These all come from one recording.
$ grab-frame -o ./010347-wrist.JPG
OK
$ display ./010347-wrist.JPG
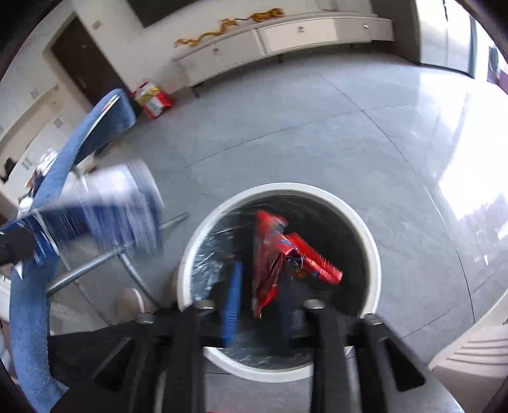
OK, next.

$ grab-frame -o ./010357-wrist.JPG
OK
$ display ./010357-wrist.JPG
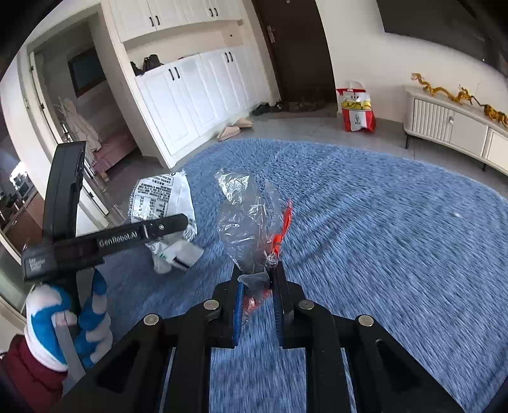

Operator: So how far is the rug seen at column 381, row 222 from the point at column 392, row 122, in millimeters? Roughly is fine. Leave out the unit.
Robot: 1604
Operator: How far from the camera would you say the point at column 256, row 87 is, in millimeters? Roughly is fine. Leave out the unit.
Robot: 2104
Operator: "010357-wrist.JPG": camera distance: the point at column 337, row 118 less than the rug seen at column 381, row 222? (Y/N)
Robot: N
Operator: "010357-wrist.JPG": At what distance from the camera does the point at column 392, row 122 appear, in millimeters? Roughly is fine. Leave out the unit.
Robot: 1187
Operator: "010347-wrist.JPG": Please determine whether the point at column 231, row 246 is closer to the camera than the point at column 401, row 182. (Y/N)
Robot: Y
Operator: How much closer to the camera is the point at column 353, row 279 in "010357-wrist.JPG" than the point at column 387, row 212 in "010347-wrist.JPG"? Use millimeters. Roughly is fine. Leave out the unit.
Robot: 296
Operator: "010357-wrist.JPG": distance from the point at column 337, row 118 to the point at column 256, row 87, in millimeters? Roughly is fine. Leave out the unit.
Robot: 1214
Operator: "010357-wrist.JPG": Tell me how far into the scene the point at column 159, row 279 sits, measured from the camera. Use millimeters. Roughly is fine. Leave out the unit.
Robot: 187
